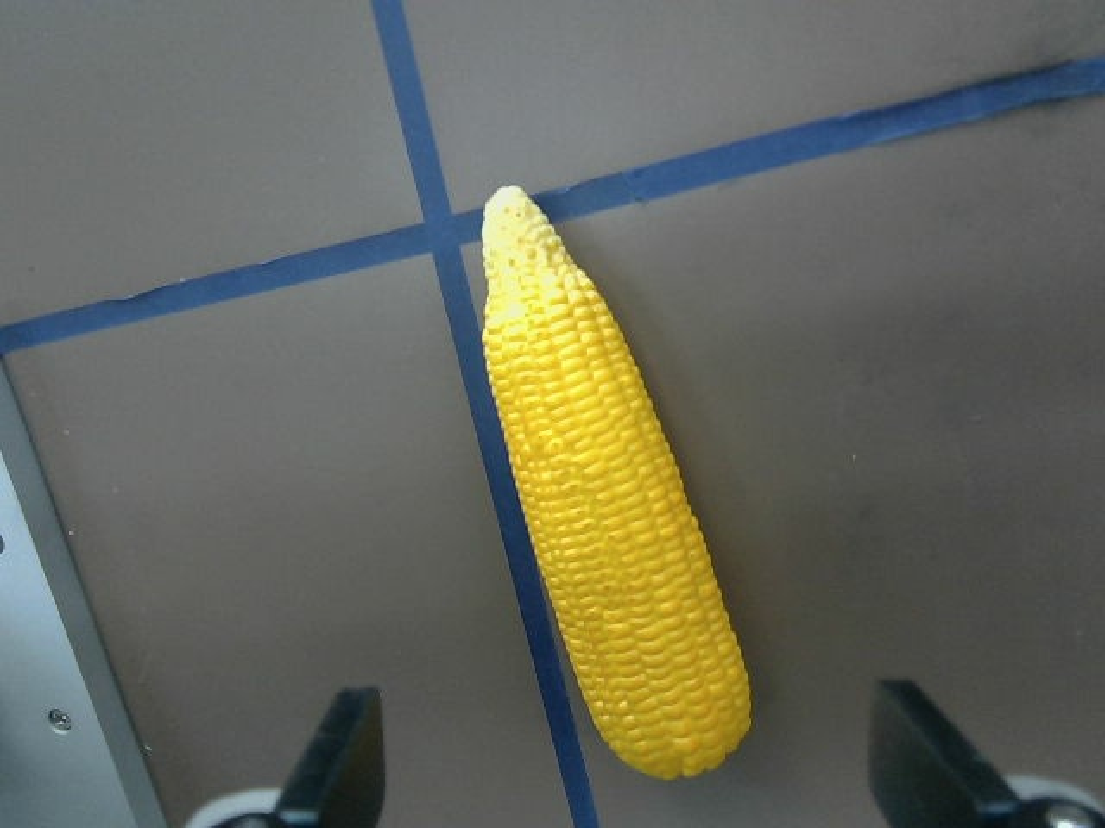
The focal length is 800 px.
Determine the physical width of the corn. No need to be exact.
5cm
